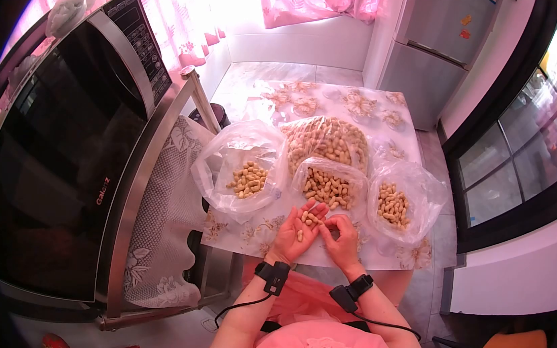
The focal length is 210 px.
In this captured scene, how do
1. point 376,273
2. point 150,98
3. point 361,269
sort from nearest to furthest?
point 150,98
point 361,269
point 376,273

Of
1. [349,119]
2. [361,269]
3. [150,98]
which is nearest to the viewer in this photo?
[150,98]

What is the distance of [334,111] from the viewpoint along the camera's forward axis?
64.3 centimetres

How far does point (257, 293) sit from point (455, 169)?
57.00 inches

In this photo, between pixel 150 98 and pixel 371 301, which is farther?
pixel 371 301

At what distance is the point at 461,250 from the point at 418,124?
3.225 feet

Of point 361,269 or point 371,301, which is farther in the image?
point 361,269

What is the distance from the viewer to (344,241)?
407 millimetres

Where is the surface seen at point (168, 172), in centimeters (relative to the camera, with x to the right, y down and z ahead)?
(-24.2, -0.5, 40.6)

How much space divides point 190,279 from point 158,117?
48.2 cm

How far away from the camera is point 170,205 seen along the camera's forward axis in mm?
392

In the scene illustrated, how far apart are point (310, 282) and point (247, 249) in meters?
0.197

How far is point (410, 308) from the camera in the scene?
749 mm

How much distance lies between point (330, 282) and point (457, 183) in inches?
41.68

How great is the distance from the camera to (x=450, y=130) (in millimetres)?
1082

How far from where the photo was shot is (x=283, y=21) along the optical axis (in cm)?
121.6

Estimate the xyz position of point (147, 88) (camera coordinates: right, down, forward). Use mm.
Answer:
(-221, -142, 271)

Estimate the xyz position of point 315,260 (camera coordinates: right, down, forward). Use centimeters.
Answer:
(8.6, 20.7, 45.9)

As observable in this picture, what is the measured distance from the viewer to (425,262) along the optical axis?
16.04 inches

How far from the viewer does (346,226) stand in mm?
414

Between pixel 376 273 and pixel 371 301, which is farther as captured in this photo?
pixel 376 273

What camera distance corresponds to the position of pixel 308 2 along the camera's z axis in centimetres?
107.6

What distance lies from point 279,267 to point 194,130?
1.278 feet
